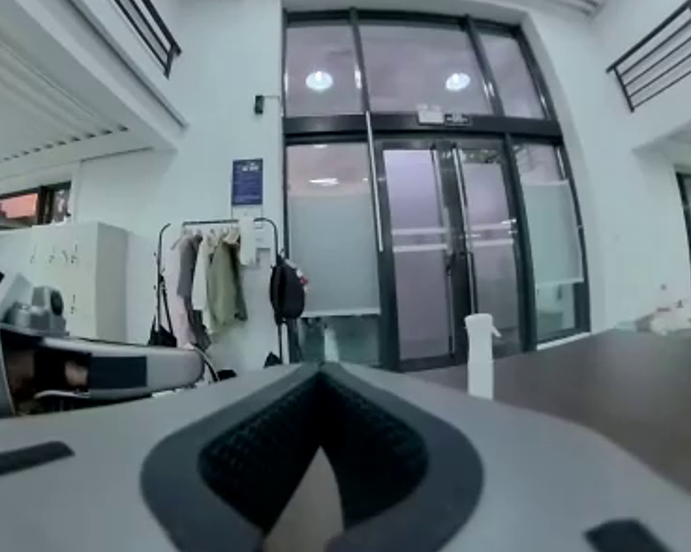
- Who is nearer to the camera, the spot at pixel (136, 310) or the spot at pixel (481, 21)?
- the spot at pixel (136, 310)
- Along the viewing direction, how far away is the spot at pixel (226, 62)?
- roughly 2.38 meters
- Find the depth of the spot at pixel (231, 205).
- roughly 2.41 meters
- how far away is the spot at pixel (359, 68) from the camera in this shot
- roughly 2.76 meters
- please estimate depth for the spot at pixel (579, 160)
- roughly 2.69 meters
